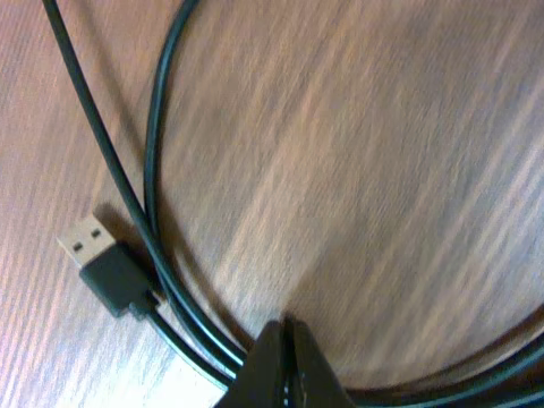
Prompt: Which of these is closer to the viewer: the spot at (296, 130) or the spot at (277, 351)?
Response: The spot at (277, 351) is nearer.

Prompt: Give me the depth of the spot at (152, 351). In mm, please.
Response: The camera is 110 mm from the spot at (152, 351).

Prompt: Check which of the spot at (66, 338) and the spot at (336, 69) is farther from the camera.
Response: The spot at (66, 338), it's more distant.

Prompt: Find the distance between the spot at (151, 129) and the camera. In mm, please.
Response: Somewhere near 105 mm.

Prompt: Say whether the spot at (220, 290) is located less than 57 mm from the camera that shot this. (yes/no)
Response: No

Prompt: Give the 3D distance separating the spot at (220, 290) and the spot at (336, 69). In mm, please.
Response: About 67 mm.

